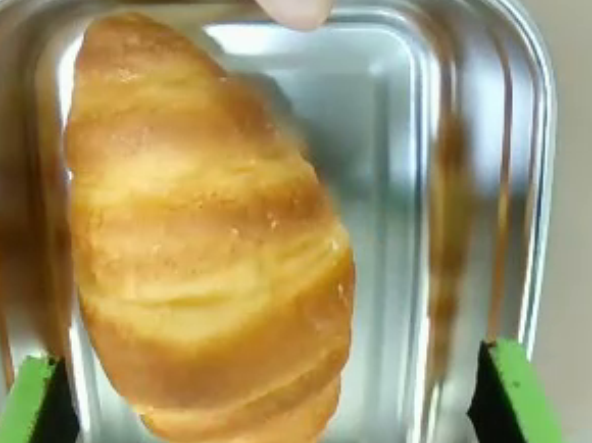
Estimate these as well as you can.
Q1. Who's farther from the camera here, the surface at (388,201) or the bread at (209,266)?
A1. The surface at (388,201) is the more distant one.

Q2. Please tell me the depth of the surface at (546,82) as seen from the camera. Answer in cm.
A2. Approximately 14.0 centimeters.

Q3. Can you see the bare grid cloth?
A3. No

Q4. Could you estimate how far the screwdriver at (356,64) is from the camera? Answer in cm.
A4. I can't find the screwdriver in this picture.

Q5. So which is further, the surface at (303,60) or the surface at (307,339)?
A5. Probably the surface at (303,60).

